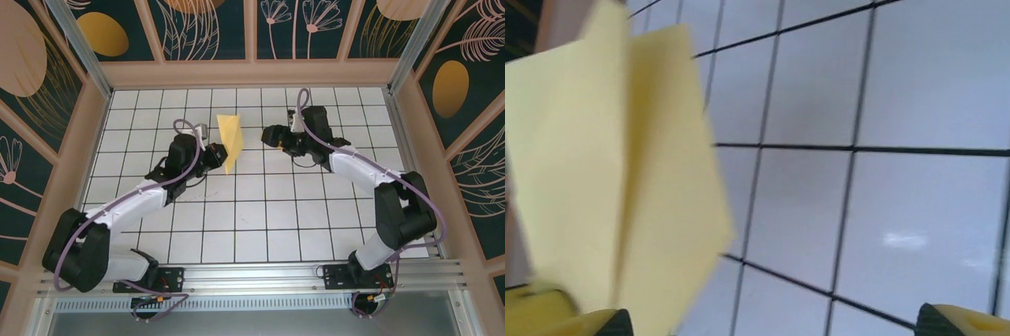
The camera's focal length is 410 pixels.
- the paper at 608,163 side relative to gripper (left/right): Left
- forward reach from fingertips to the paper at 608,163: 8.5 cm
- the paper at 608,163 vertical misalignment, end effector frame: Up 0.2 cm
